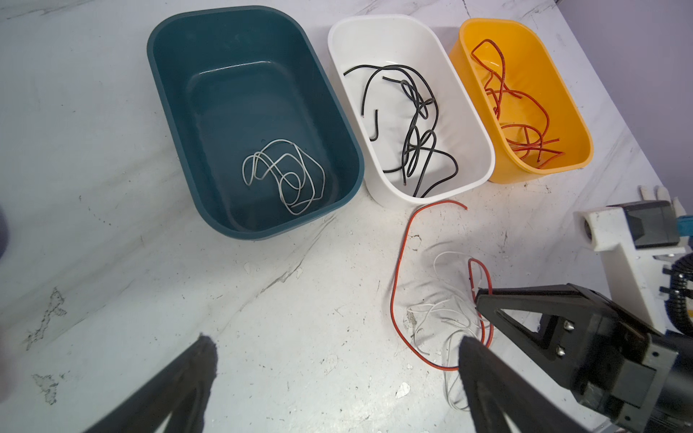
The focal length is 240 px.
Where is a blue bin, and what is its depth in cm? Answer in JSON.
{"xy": [246, 92], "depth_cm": 31.5}
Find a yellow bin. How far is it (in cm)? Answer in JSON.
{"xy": [532, 75], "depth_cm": 40.6}
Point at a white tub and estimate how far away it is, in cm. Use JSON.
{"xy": [381, 39], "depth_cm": 34.8}
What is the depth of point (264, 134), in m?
0.305
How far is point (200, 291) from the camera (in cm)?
24.7
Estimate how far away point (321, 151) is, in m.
0.314
